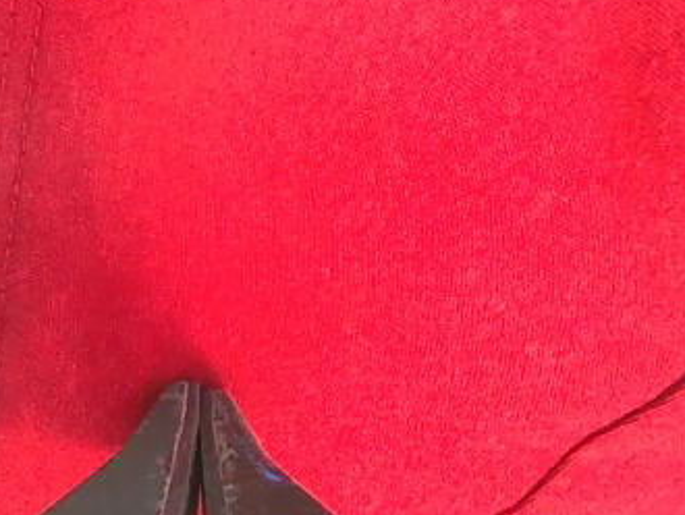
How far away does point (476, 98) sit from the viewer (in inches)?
5.34

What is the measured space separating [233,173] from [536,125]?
0.05m

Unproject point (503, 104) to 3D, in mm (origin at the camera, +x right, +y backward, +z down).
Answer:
(25, -137, -24)

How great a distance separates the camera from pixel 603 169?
14.6cm

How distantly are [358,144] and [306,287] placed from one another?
0.085ft

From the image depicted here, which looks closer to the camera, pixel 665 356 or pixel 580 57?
pixel 580 57

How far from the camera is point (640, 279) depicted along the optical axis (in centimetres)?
15.4

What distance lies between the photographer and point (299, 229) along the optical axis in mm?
136

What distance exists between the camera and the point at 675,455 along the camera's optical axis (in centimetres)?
17.6

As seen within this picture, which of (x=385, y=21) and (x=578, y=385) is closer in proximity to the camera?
(x=385, y=21)

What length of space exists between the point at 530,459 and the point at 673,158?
6.2 centimetres

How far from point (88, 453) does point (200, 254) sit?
0.04 metres

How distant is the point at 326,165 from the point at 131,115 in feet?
0.10

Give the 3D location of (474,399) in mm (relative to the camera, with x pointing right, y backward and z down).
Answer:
(24, -157, 27)

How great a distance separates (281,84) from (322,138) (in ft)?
0.04

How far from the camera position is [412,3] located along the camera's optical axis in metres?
0.13

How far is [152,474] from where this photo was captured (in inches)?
3.79

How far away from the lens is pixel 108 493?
0.09 m

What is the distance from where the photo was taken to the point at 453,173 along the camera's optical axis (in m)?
0.14

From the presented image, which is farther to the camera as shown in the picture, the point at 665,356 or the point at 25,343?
the point at 665,356

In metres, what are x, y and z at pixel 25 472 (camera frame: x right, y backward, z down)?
(-0.057, -0.140, 0.039)
